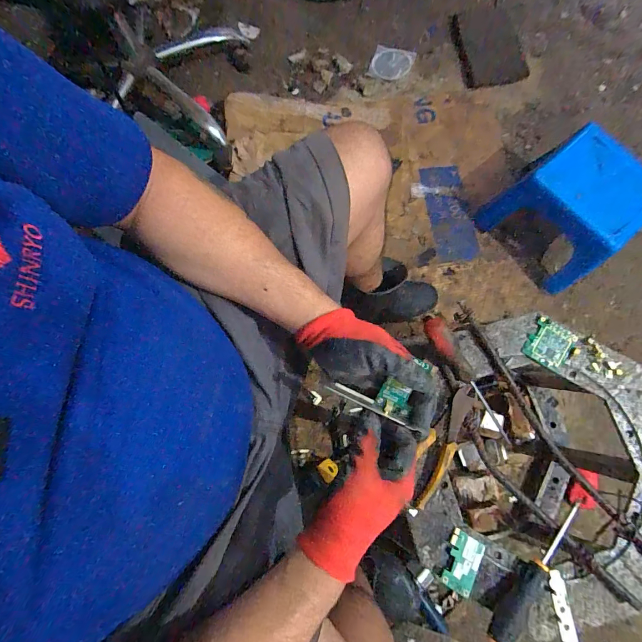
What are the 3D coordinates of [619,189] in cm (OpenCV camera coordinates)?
(63.9, -28.1, 75.2)

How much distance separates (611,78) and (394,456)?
1.35 meters

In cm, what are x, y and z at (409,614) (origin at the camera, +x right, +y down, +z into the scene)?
(17.9, 59.3, 70.9)

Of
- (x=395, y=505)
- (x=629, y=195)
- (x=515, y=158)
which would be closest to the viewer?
(x=395, y=505)

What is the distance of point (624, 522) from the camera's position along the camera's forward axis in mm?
456

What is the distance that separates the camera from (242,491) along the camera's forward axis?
373 mm

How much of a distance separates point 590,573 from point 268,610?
42.1cm

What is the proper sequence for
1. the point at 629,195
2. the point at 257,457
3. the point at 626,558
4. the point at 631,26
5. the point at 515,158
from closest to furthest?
the point at 257,457
the point at 626,558
the point at 629,195
the point at 515,158
the point at 631,26

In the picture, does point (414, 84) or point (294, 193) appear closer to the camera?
point (294, 193)

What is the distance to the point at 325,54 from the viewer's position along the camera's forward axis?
1037 millimetres

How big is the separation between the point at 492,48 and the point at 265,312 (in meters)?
1.27

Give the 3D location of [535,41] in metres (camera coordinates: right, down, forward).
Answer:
(0.679, -0.885, 1.113)

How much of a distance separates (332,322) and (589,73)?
128.4 centimetres

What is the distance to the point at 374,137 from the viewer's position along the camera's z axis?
42.5 cm

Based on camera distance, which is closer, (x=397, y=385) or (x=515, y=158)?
(x=397, y=385)

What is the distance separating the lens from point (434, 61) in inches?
40.65

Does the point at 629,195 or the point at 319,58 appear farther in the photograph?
the point at 319,58

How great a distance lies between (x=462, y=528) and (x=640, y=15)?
1.58m

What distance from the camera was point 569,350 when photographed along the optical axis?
1.688 feet

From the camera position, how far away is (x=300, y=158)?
16.07 inches

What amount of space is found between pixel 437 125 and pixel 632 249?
63.3cm

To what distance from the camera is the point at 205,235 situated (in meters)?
0.34

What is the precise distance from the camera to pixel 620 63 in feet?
3.46
